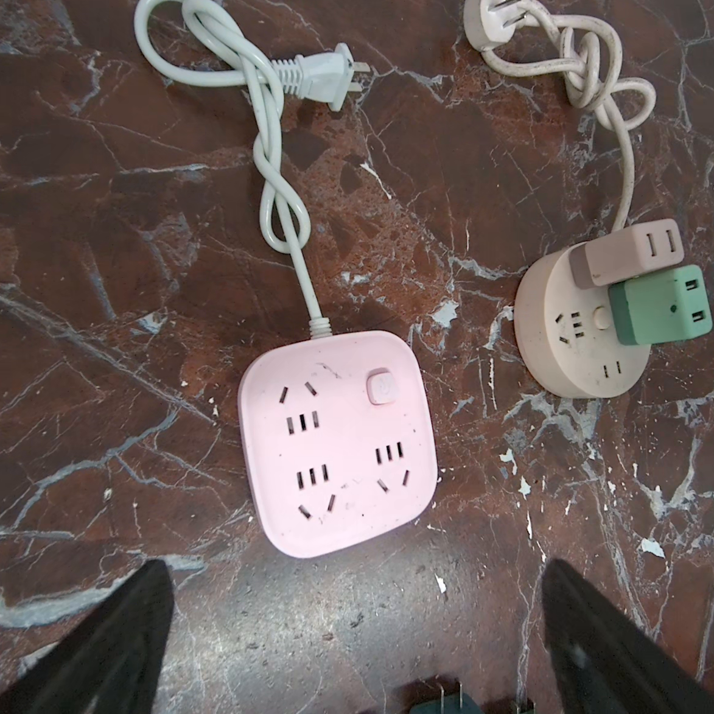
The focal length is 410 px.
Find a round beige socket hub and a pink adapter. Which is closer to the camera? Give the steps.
Round beige socket hub: pixel (579, 362), depth ≈ 26.8 cm
Pink adapter: pixel (335, 418), depth ≈ 20.7 cm
Compare the depths: 20.7 < 26.8
Closer: pink adapter
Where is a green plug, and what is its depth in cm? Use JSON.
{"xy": [660, 306], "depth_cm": 25.1}
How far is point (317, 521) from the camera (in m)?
0.200
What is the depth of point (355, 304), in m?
0.249
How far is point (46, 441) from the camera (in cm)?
18.9
